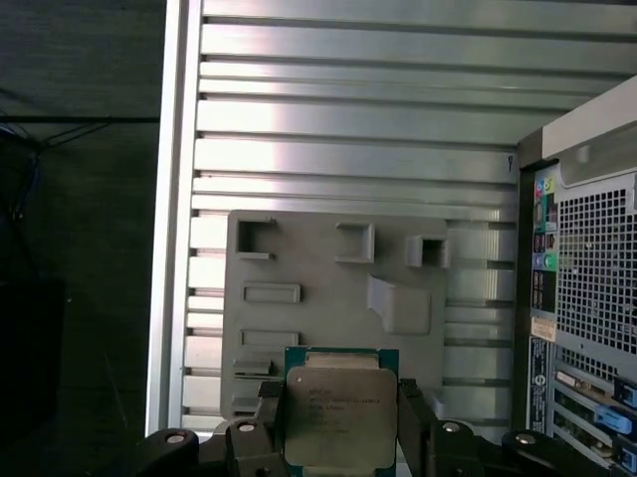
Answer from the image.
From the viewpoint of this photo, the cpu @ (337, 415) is 6 in away.
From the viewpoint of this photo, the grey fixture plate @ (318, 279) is 15 in away.
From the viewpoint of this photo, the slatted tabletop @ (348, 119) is 16 in away.
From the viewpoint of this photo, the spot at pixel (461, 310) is 16 in away.
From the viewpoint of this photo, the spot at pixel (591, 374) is 12 in away.
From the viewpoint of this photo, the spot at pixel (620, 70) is 16 in away.
